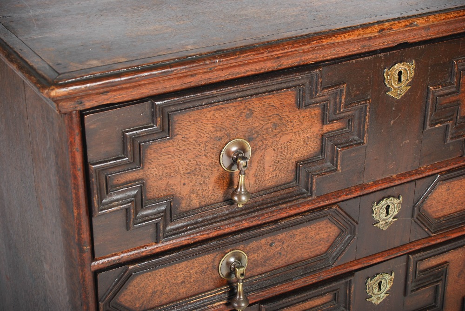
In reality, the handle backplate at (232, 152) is 0.05 meters wide.
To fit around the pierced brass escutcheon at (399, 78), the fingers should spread 0.04 meters.
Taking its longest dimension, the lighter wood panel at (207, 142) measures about 0.31 meters.
